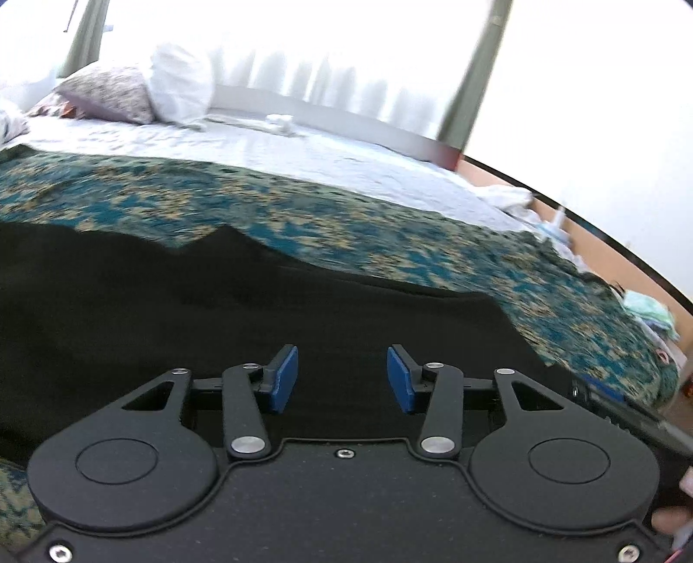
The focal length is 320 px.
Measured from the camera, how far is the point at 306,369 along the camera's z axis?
8.59 inches

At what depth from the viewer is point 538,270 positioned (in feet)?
2.071

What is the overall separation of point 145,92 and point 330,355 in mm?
1113

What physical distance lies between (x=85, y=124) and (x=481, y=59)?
204.6 cm

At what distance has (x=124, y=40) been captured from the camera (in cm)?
105.4

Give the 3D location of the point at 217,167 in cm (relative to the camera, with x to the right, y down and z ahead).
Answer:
(-24.7, -20.2, 57.5)

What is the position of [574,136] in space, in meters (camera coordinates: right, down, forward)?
(0.984, -0.574, 1.028)

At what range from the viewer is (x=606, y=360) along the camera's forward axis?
37.8cm

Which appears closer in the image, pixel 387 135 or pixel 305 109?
pixel 305 109

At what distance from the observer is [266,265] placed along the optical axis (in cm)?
29.9

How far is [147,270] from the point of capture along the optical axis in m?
0.235

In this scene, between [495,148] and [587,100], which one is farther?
[495,148]

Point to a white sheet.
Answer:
(303,147)

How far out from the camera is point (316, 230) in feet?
1.520

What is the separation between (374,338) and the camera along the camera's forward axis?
27.2 cm

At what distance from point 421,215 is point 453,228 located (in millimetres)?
83

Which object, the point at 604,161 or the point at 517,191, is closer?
the point at 604,161

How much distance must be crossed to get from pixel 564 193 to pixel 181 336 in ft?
4.656
